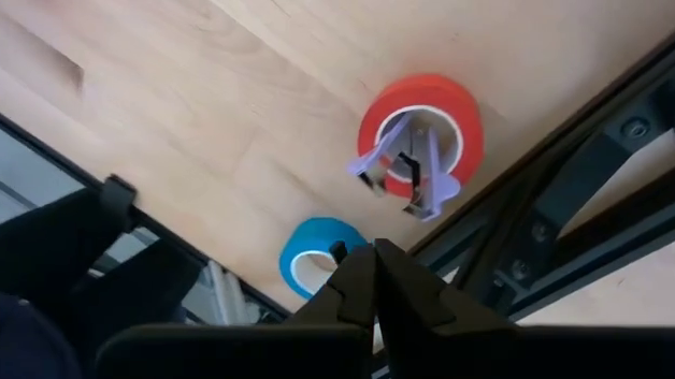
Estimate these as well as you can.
Q1. If I'm looking through this camera, how far away is the small lilac claw-shaped stapler remover at [430, 170], in millimeters?
A1. approx. 160 mm

Q2. If I'm looking through this camera, how far away is the spot at [241, 22], in millimeters?
A2. approx. 191 mm

Q3. If I'm looking through this camera, how far away is the spot at [614, 184], in millimeters?
A3. approx. 174 mm

Q4. If I'm looking through this camera, how far away is the spot at [357, 49], in millimeters?
A4. approx. 180 mm

Q5. If I'm looking through this camera, how far away is the spot at [408, 247], in millimeters?
A5. approx. 237 mm

Q6. If I'm looking through this camera, how far away is the spot at [533, 251], in millimeters?
A6. approx. 150 mm

